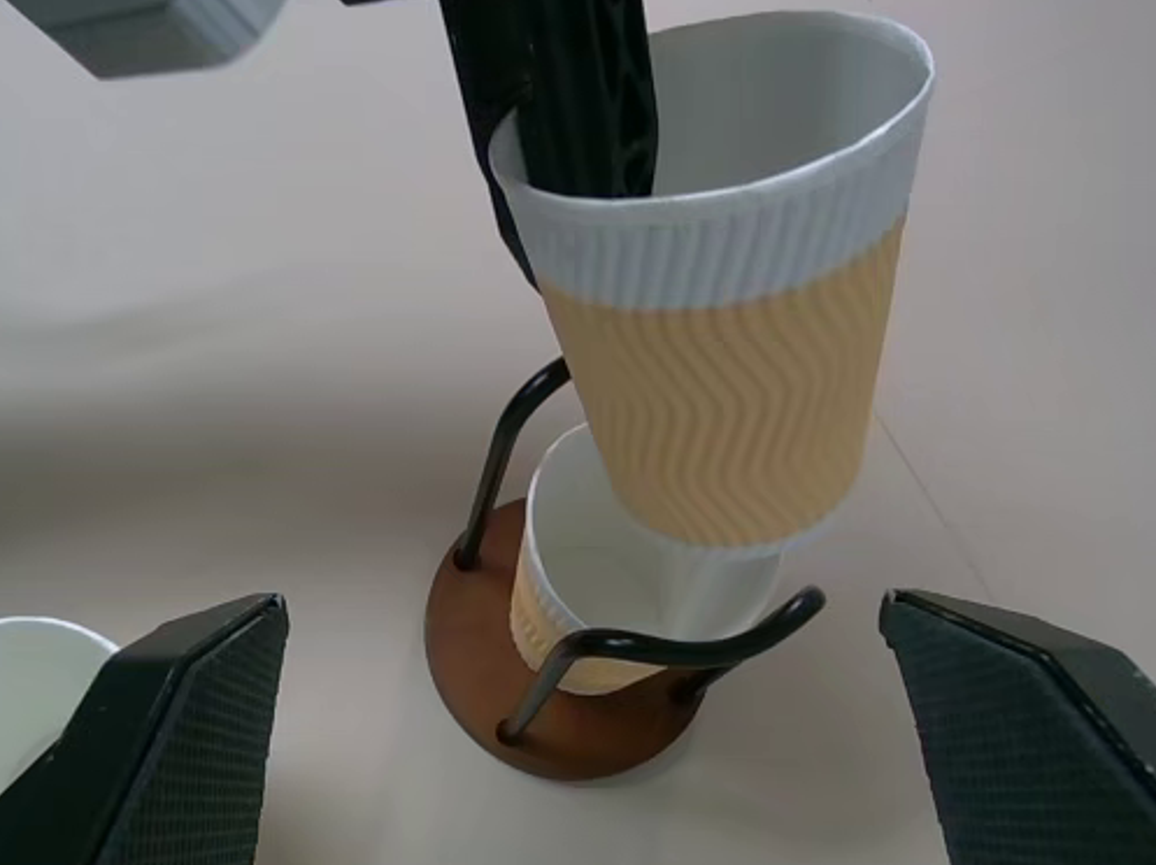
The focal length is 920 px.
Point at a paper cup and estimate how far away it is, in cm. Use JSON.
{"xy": [719, 305], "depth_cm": 14.7}
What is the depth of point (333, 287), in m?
0.382
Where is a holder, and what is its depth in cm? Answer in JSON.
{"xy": [554, 735], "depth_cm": 31.8}
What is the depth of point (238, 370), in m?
0.361
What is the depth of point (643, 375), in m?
0.165
